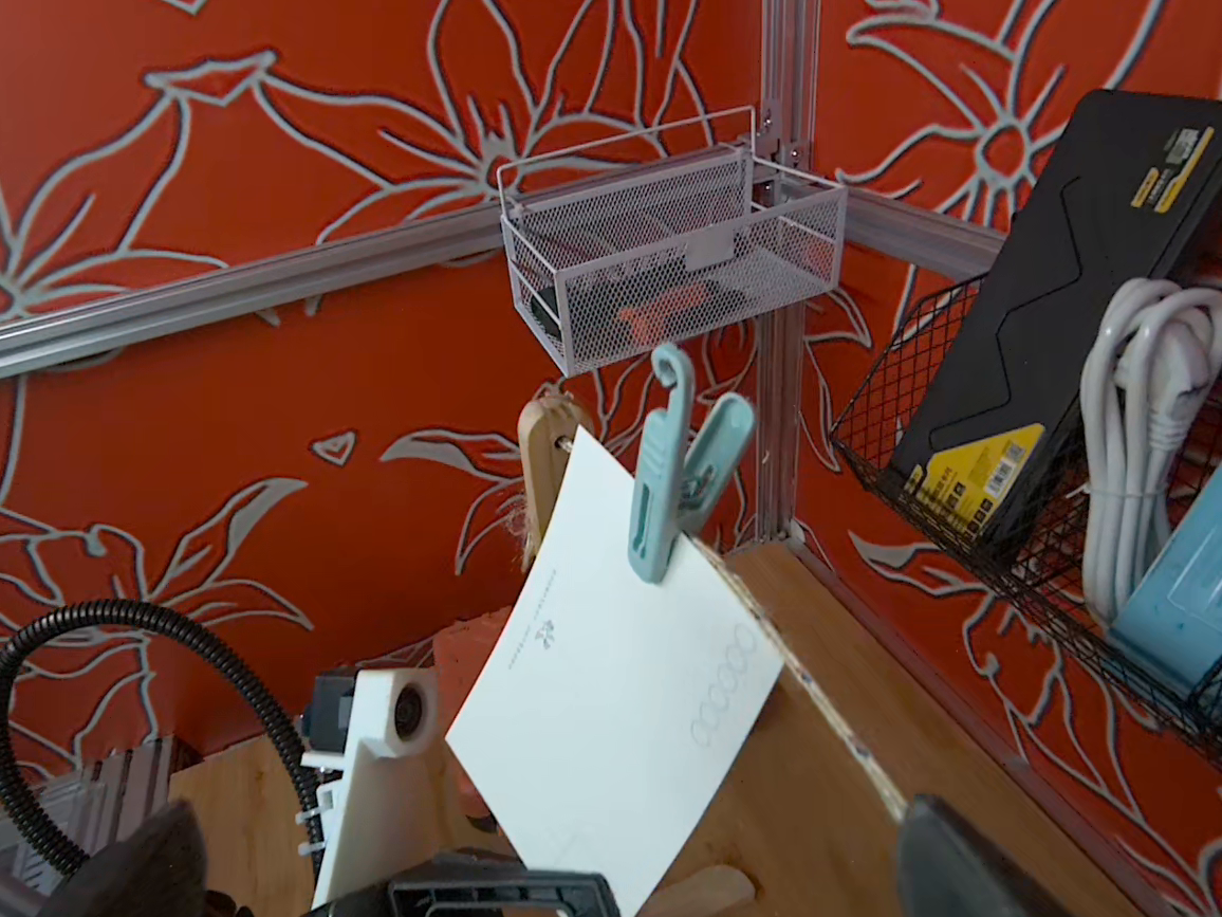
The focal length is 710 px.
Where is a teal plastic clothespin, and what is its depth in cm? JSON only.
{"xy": [684, 479], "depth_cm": 19.6}
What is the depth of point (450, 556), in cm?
78.2
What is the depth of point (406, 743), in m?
0.287
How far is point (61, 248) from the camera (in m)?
0.535
